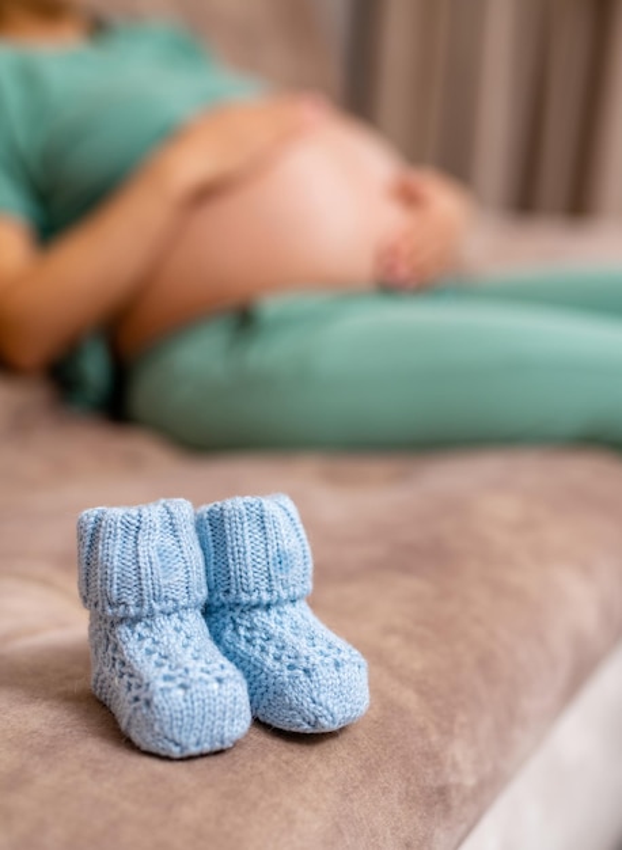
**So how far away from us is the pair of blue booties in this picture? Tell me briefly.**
Roughly 0.604 m.

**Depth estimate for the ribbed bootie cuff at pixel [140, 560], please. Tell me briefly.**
Roughly 0.572 m from the viewpoint.

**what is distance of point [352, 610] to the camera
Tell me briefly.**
Roughly 0.699 m from the viewpoint.

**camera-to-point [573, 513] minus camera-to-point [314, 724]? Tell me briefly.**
About 0.280 m further away.

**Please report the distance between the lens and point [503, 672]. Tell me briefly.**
I'd say 0.693 m.

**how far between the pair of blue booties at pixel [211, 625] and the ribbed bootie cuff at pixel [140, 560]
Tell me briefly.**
I get 0.049 m.

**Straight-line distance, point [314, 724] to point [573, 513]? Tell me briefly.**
Around 0.321 m, point to point.

